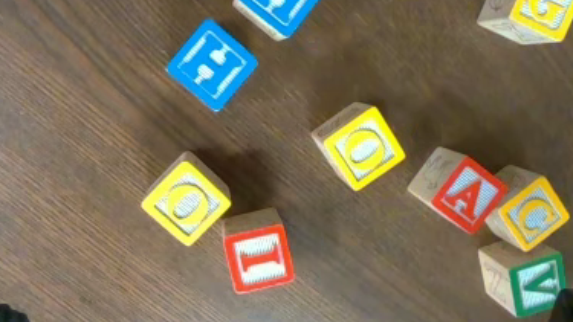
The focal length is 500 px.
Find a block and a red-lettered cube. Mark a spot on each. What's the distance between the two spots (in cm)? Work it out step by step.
Block: at (188, 197), depth ~ 22.9 cm
Red-lettered cube: at (453, 183), depth ~ 24.3 cm
Gap in the image plane ~ 12.7 cm
Depth gap = 24.3 - 22.9 = 1.4 cm
Total distance = sqrt(gap in the image plane**2 + depth gap**2) = sqrt(12.7**2 + 1.4**2) = 12.8 cm
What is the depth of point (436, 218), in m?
0.28
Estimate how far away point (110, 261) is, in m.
0.26
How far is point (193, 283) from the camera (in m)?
0.27
